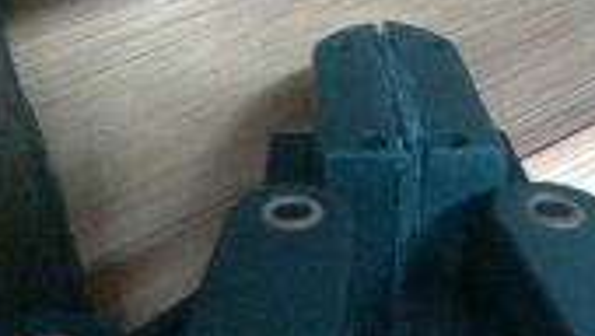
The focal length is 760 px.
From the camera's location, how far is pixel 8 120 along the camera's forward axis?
9.5 cm

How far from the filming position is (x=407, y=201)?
76mm

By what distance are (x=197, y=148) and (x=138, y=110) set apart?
1.1 cm

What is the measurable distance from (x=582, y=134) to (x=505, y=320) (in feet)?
0.16

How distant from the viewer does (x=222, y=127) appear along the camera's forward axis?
0.375 feet

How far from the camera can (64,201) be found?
11.0 centimetres

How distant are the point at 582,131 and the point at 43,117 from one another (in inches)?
3.16

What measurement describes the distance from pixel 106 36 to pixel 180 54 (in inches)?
0.50

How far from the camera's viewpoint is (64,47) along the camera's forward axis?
4.75 inches

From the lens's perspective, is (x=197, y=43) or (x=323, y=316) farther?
(x=197, y=43)

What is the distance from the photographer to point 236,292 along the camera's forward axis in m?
0.06

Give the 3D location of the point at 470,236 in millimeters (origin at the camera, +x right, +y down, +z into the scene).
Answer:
(17, 7, 76)

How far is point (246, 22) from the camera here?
12.2 cm

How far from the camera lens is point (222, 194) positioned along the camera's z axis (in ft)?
0.36

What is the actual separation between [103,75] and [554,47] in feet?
0.24

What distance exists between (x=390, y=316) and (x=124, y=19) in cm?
6.9

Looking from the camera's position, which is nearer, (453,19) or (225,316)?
(225,316)

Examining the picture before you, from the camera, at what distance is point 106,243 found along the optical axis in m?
0.11

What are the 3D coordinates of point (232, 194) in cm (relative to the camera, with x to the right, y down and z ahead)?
(-0.9, 0.3, 11.0)

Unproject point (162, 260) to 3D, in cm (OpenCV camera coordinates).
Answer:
(-1.8, 1.2, 10.6)
